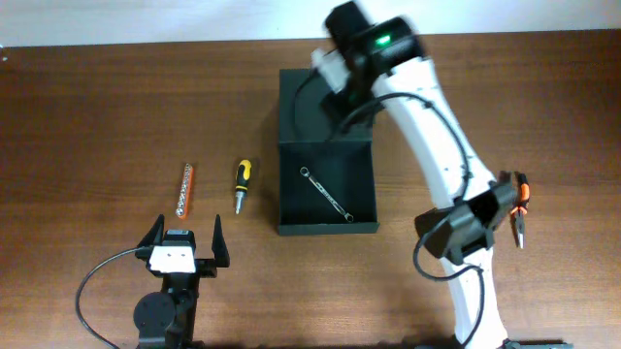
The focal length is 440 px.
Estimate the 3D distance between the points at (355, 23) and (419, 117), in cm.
17.1
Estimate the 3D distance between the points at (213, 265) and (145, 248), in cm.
11.3
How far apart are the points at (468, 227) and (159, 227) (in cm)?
50.9
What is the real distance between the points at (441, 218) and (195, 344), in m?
0.441
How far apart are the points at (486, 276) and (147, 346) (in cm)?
46.9
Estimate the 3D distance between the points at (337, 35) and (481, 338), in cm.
49.1
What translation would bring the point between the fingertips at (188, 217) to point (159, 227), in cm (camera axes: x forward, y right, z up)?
-0.6, -4.9, -1.6
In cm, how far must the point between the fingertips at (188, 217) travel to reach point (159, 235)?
5.7
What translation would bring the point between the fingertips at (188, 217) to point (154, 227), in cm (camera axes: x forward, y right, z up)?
-2.8, -4.9, -1.4
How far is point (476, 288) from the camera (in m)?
0.611
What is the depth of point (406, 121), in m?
0.550
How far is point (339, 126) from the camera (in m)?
0.722
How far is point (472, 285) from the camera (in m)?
0.608
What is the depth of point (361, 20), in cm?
60.2
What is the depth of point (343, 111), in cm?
70.1
